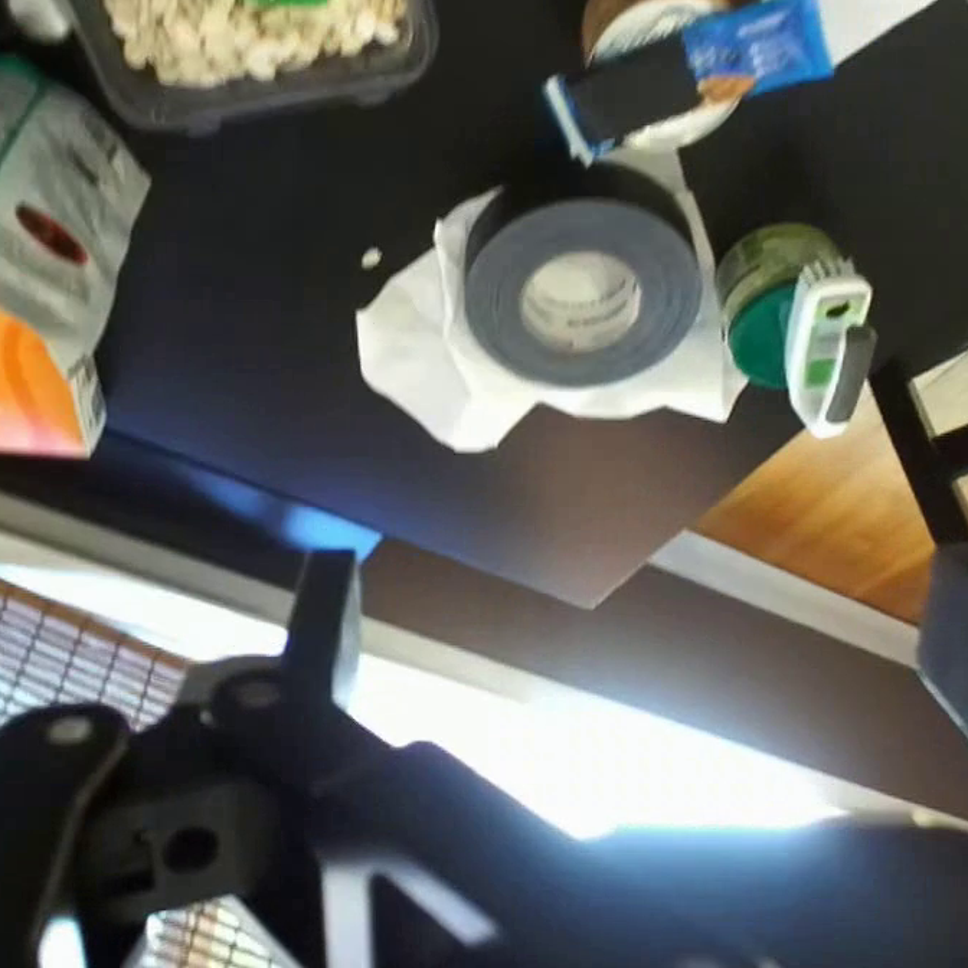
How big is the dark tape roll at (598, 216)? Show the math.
True span ≈ 14.9 cm
Edge pixels: (464, 307), (691, 247)
Apparent span = √((691 − 464)² + (307 − 247)²) = 235 px
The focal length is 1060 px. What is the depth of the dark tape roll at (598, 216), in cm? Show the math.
Depth = focal length × true span ÷ apparent span = 1060 × 14.9 ÷ 235 = 67.2 cm
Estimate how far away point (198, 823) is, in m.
0.114
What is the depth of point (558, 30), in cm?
60.1
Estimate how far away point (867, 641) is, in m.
2.081
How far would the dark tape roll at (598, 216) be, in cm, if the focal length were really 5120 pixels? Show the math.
Depth = focal length × true span ÷ apparent span = 5120 × 14.9 ÷ 235 = 324.6 cm
